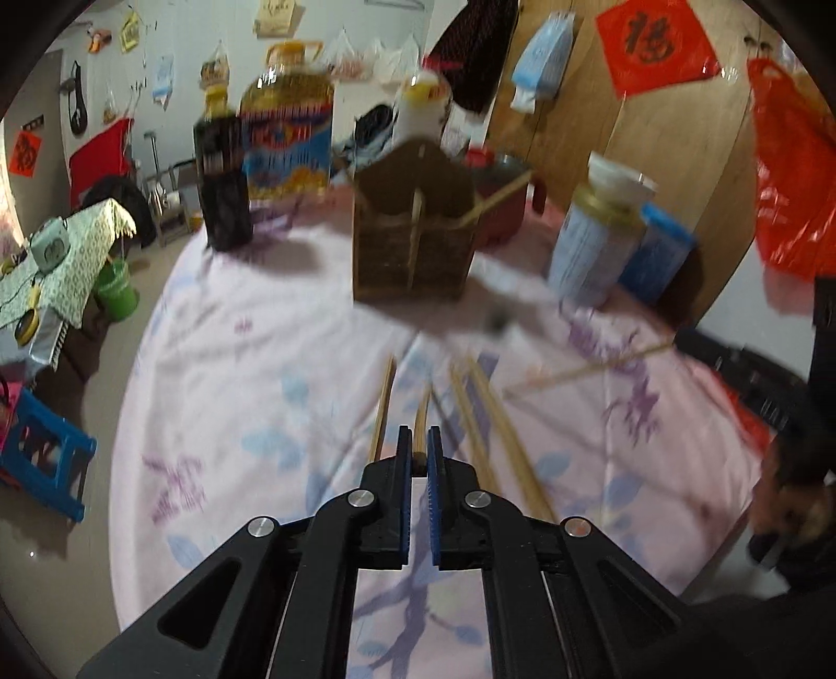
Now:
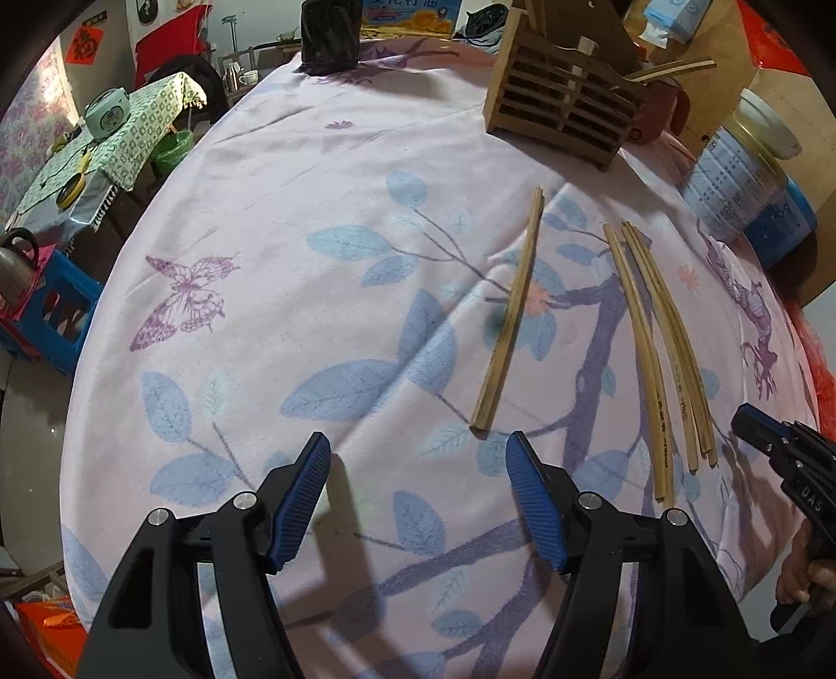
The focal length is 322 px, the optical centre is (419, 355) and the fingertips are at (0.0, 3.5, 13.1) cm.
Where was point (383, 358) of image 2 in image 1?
[299, 512]
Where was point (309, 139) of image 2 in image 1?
[224, 348]
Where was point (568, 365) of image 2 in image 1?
[414, 494]
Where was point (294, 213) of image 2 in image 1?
[228, 423]
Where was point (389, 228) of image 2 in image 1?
[287, 428]
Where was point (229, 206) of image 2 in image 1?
[185, 417]
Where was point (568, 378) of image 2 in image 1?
[414, 503]
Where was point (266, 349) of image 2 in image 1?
[235, 517]
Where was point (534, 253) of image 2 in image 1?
[384, 422]
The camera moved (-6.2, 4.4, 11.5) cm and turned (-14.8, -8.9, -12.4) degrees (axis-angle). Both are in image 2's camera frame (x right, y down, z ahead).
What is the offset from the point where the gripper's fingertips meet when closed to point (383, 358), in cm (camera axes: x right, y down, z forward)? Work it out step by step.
In image 1: (299, 512)
Lens distortion: too large to triangulate
Depth ≈ 14.5 cm
Right of the camera = (x - centre x) · depth / focal length = (383 - 419) · 14.5 / 322 = -1.6 cm
Down from the camera = (y - centre y) · depth / focal length = (358 - 355) · 14.5 / 322 = 0.1 cm
Offset = (right, down, depth) - fingertips = (-1.6, 0.1, 14.5) - (0.0, 3.5, 13.1) = (-1.6, -3.4, 1.4) cm
If I closed now, would that point be between the fingertips? no
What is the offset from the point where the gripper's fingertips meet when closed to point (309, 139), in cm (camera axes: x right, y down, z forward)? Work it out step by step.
In image 1: (224, 348)
Lens distortion: too large to triangulate
Depth ≈ 20.9 cm
Right of the camera ≈ -9.0 cm
Down from the camera ≈ -17.7 cm
Offset = (right, down, depth) - fingertips = (-9.0, -17.7, 20.9) - (0.0, 3.5, 13.1) = (-9.0, -21.2, 7.8) cm
If I closed now, would that point be between the fingertips? no
